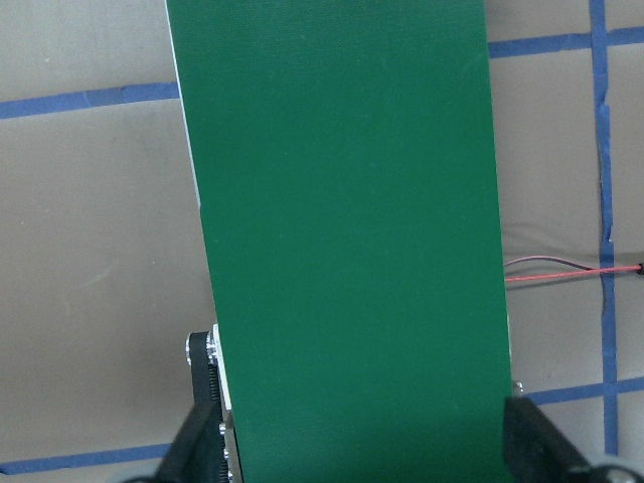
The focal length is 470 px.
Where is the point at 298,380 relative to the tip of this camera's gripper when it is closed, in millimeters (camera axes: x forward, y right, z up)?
(83, -26, -14)

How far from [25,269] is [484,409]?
11.50 inches

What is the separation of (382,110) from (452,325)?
11.4 cm

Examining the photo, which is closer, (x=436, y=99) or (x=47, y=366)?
(x=436, y=99)

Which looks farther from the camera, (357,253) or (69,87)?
(69,87)

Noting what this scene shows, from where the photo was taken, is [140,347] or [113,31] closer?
[113,31]

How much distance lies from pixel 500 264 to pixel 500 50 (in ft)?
0.47

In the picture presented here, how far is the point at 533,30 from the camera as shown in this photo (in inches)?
11.33

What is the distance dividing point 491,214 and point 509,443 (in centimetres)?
11.8

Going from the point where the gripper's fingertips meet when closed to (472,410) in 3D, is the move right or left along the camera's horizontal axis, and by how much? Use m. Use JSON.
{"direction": "right", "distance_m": 0.066}

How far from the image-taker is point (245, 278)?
232 millimetres

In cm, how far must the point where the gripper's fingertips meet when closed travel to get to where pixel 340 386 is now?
8.6

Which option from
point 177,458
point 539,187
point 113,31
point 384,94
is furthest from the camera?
point 539,187

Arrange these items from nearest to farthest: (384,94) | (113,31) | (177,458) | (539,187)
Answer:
(177,458)
(384,94)
(113,31)
(539,187)

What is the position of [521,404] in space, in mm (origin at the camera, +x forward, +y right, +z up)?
(137, 57, -49)

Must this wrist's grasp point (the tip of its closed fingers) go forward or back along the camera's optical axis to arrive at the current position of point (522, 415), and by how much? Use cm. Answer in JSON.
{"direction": "back", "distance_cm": 2.7}

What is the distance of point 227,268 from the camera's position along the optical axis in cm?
23.0

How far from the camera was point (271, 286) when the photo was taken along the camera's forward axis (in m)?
0.23

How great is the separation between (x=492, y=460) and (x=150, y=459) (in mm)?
226

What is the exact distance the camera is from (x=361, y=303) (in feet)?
0.78

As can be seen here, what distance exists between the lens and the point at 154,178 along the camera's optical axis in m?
0.29

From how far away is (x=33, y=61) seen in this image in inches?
11.09

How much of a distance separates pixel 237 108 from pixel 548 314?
0.24m

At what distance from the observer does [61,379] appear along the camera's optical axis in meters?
0.31

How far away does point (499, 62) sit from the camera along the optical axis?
0.29 meters

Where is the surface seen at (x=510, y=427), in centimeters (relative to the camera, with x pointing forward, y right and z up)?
(14.0, 5.5, -5.7)

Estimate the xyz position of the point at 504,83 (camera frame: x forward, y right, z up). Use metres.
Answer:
(0.292, 0.111, 0.098)
